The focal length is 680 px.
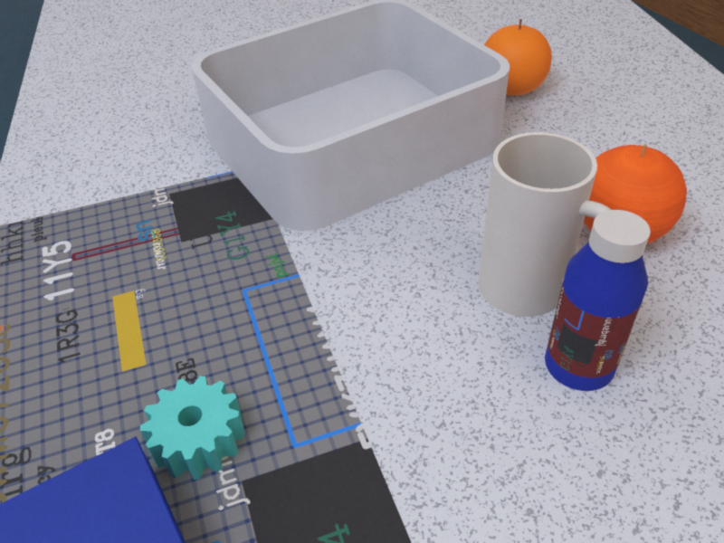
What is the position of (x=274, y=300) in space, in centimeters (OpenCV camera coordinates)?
(-6.6, 2.2, 51.2)

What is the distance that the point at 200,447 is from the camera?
39.7 cm

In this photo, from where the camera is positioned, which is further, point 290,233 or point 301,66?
point 301,66

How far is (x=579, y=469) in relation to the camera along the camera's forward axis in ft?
1.327

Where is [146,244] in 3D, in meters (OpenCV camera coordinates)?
(-0.180, -0.022, 0.562)

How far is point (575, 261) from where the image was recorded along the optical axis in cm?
39.8

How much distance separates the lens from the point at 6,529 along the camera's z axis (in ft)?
1.134

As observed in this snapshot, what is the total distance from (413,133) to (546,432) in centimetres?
26.6

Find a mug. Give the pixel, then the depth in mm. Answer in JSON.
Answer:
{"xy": [534, 220], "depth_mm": 428}

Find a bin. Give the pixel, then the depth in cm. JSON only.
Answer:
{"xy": [345, 93], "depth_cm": 71.8}

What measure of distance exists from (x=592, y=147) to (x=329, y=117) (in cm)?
25.8

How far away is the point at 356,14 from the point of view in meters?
0.692

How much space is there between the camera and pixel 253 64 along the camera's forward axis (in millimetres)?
662

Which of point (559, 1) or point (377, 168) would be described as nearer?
point (377, 168)

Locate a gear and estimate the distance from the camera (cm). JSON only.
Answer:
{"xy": [196, 439], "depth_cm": 40.1}

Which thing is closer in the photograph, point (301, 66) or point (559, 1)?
point (301, 66)

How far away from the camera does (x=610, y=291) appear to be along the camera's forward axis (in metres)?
0.382

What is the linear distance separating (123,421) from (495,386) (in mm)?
245

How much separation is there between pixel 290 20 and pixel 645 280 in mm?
625

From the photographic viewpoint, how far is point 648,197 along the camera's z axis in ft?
1.602

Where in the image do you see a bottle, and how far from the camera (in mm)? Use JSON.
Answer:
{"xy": [599, 302], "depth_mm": 386}
